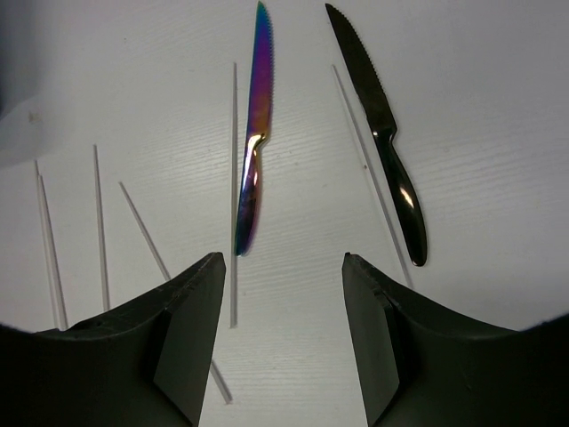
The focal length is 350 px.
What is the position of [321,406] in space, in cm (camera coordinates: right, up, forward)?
(3.3, -15.9, 28.4)

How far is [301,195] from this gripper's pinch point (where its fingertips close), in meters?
0.143

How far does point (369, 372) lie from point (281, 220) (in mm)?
196

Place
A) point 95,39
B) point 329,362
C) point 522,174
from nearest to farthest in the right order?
point 522,174 → point 329,362 → point 95,39

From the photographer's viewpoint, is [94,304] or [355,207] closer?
[355,207]

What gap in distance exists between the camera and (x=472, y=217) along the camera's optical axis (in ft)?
0.812

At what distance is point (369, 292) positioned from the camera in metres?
0.100

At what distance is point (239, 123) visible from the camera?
0.994 feet

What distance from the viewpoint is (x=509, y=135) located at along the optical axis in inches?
9.42

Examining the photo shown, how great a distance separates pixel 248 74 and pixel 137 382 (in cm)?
27.8

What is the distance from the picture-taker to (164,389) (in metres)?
0.078

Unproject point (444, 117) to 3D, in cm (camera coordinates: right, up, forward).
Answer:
(11.8, 6.8, 25.2)

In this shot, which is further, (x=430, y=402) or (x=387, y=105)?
(x=387, y=105)

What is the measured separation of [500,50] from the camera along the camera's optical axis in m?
0.240

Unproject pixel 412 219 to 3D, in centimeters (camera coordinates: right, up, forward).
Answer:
(9.7, -0.5, 25.8)

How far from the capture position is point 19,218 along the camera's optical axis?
388 mm

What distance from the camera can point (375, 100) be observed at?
26.5 cm

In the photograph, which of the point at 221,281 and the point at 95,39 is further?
the point at 95,39

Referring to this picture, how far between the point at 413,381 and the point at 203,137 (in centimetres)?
28.3

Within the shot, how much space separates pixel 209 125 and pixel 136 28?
12.8 centimetres

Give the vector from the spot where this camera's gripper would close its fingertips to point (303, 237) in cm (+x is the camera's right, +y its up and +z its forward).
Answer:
(1.8, 0.0, 13.8)

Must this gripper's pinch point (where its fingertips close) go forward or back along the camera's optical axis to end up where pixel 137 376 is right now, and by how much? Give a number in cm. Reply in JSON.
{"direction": "back", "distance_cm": 8.4}

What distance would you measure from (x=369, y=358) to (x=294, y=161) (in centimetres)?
20.5

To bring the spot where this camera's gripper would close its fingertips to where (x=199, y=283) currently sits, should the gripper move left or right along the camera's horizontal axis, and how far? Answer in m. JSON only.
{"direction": "left", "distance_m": 0.025}

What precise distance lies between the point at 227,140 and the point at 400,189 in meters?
0.151

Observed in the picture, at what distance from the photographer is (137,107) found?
336 mm

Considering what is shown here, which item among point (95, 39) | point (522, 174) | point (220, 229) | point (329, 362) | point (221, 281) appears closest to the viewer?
point (221, 281)
